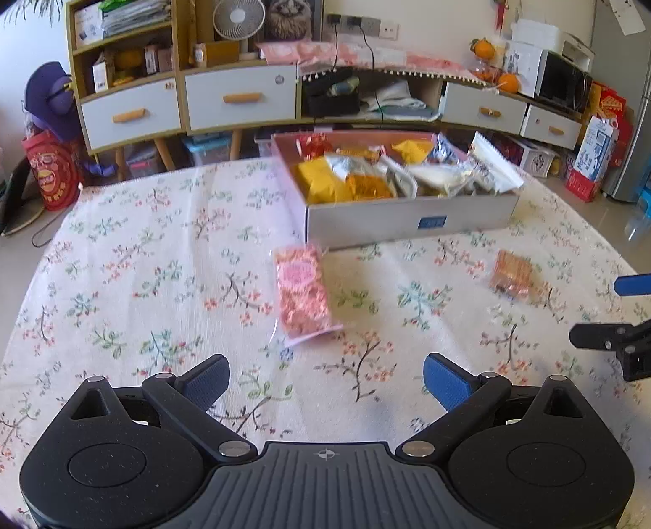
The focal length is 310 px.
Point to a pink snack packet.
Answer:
(302,292)

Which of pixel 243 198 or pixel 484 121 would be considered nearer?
pixel 243 198

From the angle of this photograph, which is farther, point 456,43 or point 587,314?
point 456,43

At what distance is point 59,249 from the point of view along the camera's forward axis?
279mm

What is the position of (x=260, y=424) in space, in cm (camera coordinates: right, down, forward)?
(-3.9, 9.5, 16.7)

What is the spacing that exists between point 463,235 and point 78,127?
4.209ft

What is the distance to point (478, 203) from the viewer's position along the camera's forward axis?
0.30 m

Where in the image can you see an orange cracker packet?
[510, 272]

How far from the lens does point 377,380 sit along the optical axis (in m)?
0.19

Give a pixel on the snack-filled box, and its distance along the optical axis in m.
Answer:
(411,222), 0.289 m

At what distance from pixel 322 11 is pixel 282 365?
131.3 centimetres

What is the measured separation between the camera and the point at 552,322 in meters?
0.23

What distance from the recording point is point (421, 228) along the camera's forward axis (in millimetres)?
299

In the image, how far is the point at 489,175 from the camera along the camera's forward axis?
29.4cm

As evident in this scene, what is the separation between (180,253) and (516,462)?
0.987 ft

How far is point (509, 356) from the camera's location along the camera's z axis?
201 mm

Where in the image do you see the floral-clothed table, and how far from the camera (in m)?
(117,252), 0.279 m

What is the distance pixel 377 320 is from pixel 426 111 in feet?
3.66

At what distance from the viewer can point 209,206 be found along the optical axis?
0.34 metres

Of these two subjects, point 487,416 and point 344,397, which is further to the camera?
point 344,397

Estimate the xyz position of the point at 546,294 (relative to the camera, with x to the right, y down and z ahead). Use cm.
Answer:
(22.1, 2.7, 25.6)
